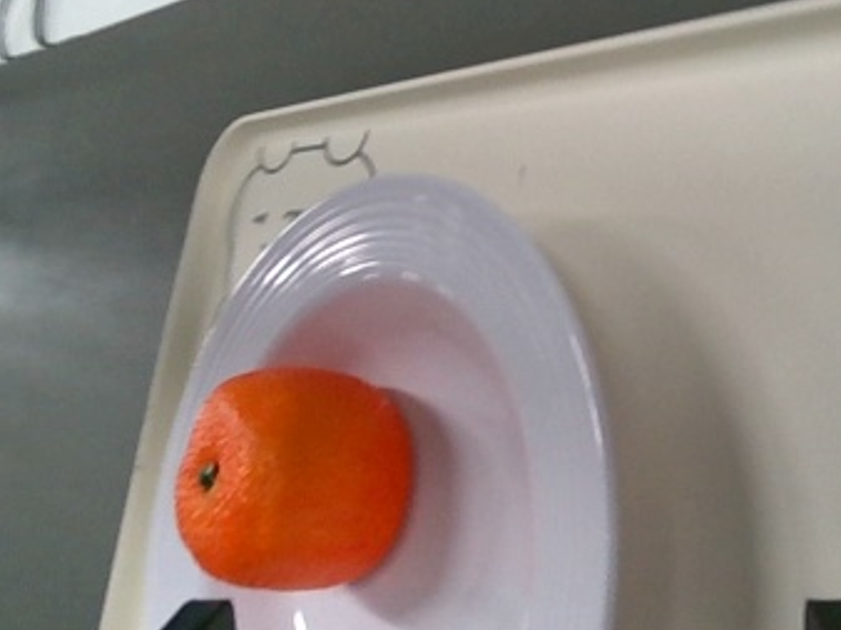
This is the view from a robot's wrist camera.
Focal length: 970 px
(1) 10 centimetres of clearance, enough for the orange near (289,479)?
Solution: Yes
